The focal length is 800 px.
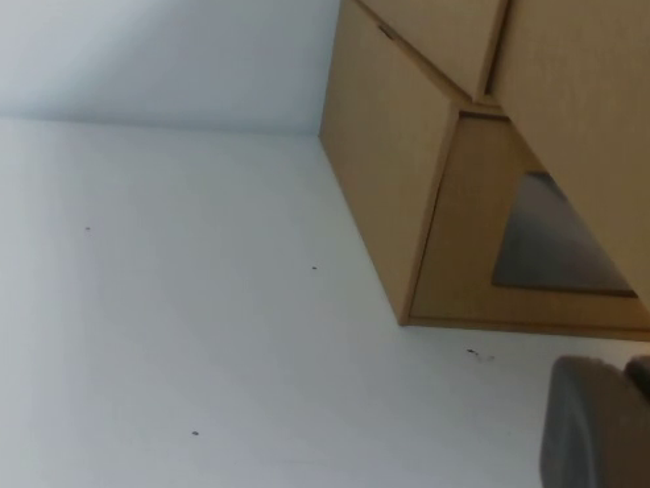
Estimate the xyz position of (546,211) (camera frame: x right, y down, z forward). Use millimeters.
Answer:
(130, -19, 475)

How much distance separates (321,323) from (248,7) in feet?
0.976

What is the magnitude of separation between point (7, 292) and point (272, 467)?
0.180 meters

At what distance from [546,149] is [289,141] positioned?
0.365 meters

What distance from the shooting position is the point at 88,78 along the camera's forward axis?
62.5 cm

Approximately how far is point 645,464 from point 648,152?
0.223 m

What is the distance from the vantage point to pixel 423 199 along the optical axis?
44.3cm

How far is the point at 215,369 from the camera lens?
392 millimetres

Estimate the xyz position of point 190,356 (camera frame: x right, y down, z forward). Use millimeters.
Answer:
(-67, 56, 398)

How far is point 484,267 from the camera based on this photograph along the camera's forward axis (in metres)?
0.462

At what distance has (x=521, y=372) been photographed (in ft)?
1.449

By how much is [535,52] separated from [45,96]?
1.338 ft

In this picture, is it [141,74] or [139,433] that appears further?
[141,74]

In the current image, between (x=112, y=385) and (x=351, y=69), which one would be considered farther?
(x=351, y=69)

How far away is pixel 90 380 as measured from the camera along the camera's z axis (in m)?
0.369

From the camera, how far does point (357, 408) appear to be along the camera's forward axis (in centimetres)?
38.6

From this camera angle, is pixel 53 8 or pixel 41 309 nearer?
pixel 41 309

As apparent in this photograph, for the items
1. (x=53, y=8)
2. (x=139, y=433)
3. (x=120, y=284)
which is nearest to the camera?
(x=139, y=433)

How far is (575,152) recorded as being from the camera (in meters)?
0.332

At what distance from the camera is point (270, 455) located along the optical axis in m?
0.346

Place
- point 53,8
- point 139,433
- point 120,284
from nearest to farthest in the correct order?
point 139,433 < point 120,284 < point 53,8

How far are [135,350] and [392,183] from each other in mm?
190

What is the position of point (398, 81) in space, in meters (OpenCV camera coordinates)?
(0.045, -0.100, 0.493)
